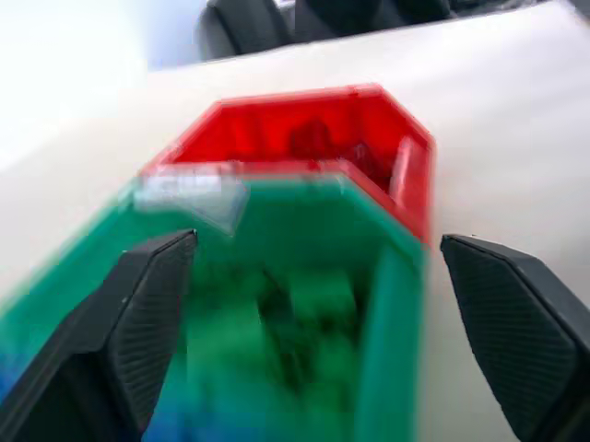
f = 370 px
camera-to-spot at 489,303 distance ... 3.0 inches
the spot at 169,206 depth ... 8.1 inches
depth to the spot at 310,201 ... 7.1 inches
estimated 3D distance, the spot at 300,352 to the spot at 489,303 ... 4.4 inches
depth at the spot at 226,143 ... 12.5 inches
